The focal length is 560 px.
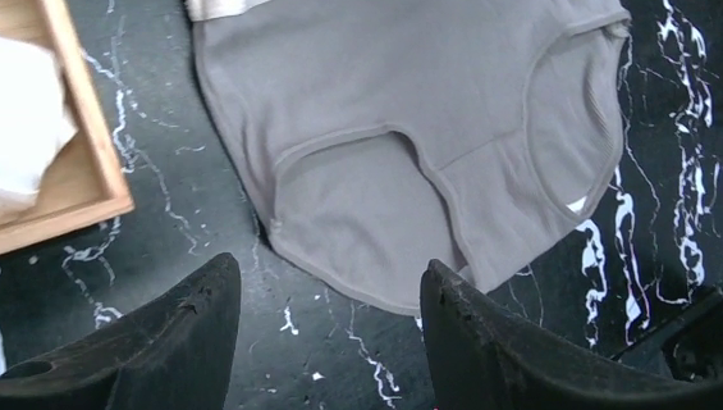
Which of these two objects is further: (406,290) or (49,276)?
(406,290)

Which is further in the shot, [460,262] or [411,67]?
[460,262]

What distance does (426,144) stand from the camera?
32.3 cm

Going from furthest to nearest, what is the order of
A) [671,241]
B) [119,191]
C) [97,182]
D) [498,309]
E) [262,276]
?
1. [671,241]
2. [262,276]
3. [97,182]
4. [119,191]
5. [498,309]

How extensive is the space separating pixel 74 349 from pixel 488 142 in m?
0.295

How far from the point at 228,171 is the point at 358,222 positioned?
77 mm

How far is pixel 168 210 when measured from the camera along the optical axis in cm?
25.8

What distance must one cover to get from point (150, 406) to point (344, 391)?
0.796 feet

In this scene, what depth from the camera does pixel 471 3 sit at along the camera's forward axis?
1.095 ft

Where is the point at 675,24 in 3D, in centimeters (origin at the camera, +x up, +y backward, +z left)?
(13.6, -42.4, -23.6)

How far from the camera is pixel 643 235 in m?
0.417

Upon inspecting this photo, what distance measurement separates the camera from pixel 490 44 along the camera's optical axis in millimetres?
342

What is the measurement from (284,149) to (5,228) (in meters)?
0.130

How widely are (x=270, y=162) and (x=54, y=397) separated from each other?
23.2 centimetres

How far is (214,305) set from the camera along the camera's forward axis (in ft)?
0.375

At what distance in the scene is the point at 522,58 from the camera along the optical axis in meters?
0.355

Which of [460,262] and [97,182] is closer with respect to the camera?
[97,182]

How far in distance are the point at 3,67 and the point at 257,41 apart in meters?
0.118

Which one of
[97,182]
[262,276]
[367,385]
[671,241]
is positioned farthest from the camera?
[671,241]

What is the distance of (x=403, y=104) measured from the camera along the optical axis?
0.315 m

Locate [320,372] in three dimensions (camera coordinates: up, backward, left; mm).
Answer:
(-90, -299, 22)

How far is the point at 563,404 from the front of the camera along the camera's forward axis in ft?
0.187

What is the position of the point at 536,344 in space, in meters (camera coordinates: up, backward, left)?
(-0.022, -0.088, -0.027)
